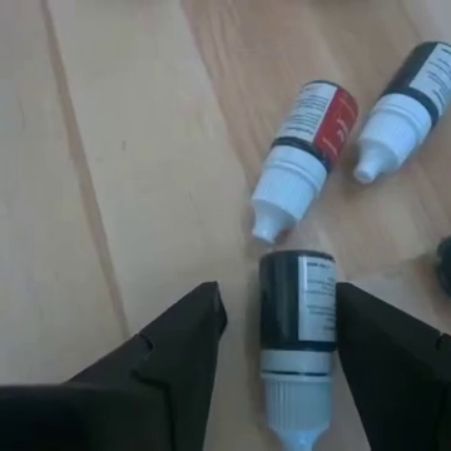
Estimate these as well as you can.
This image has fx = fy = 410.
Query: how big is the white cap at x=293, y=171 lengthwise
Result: Roughly 2.5cm
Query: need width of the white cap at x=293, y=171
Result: Roughly 1.4cm
